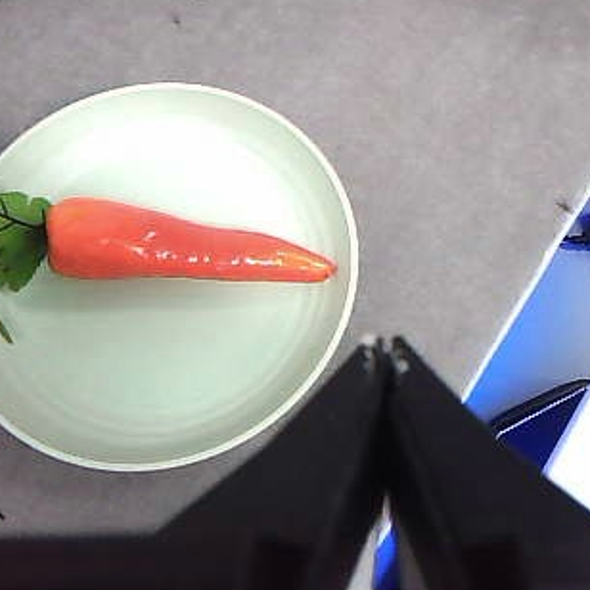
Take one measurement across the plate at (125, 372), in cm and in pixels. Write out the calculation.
True span ≈ 19.8 cm
Edges: (150, 85), (150, 468)
Span in pixels = 468 − 85 = 383 px
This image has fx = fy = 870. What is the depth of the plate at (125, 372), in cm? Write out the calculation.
Distance = focal length × true span ÷ span in pixels = 870 × 19.8 ÷ 383 = 45.0 cm
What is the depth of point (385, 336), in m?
0.444
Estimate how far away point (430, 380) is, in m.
0.113
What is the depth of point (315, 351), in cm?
42.7
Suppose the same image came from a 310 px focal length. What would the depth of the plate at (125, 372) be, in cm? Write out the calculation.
Distance = focal length × true span ÷ span in pixels = 310 × 19.8 ÷ 383 = 16.0 cm
